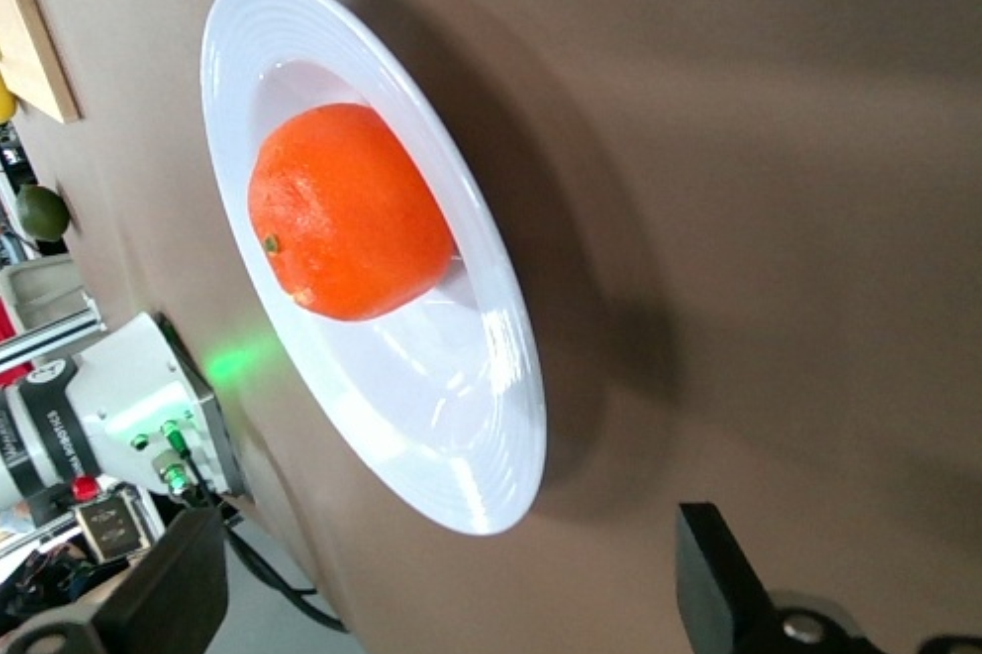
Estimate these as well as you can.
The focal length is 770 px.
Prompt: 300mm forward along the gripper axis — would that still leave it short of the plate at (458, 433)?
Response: No

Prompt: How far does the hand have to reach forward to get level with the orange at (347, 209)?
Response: 0.083m

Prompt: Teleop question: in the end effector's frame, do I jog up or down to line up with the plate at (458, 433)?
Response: Down

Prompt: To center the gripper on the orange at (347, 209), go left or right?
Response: Left

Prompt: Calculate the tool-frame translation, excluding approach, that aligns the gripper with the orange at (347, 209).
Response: Left: 0.037m / up: 0.059m

